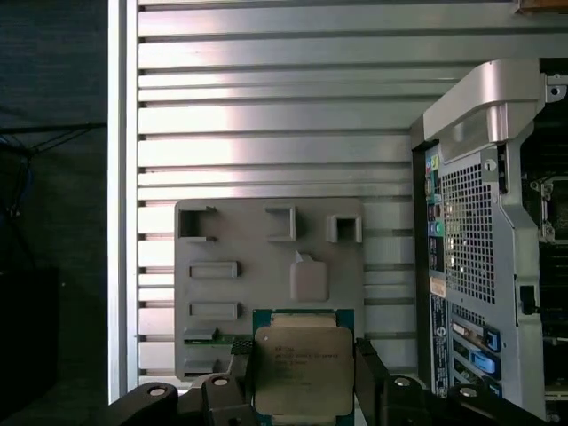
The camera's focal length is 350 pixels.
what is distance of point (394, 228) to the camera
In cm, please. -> 41.1cm
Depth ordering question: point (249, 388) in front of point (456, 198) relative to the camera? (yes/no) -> yes
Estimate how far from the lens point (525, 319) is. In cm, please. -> 23.7cm
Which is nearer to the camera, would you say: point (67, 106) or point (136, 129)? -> point (136, 129)
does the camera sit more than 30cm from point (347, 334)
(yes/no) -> no
